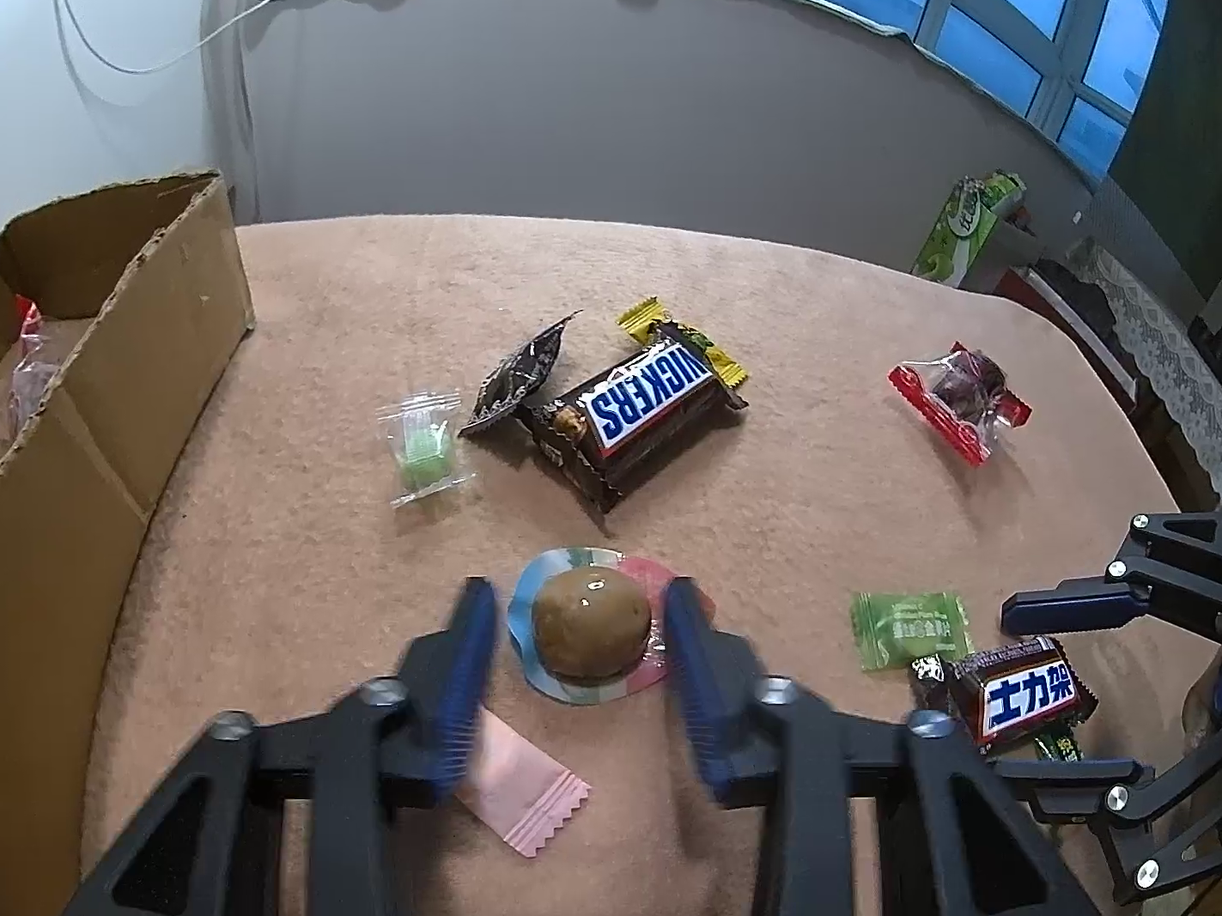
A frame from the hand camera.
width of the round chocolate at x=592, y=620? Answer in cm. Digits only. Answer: 2.6
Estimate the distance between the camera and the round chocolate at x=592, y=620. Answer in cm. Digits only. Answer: 11.1
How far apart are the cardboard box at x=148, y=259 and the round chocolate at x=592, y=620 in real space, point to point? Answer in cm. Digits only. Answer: 14.5
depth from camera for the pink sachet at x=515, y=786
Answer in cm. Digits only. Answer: 9.8
